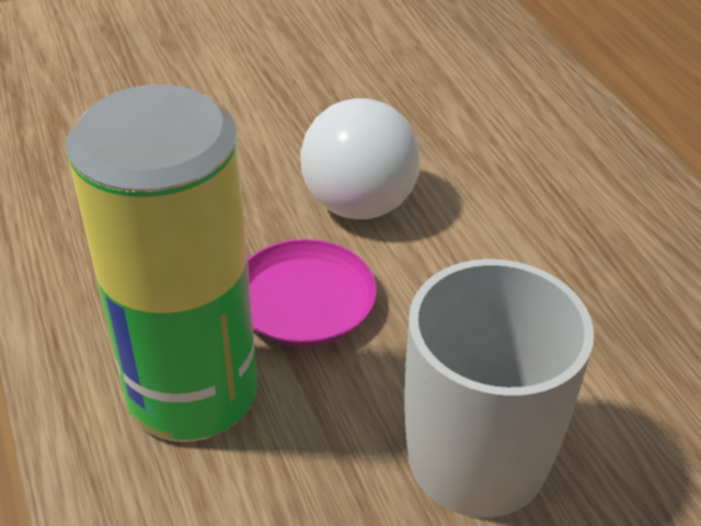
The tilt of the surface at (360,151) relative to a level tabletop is 47 degrees.
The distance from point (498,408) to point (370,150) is 6.5 in.
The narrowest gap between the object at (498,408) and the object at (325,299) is 1.8 in.
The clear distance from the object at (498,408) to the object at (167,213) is 2.4 in.
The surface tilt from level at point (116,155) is 0 degrees.
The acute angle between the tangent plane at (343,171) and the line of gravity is 26 degrees.
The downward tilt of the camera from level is 44 degrees.
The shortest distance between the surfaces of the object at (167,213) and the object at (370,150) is 3.2 in.
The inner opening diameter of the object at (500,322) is 2.2 in.
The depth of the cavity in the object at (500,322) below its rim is 2.9 in.
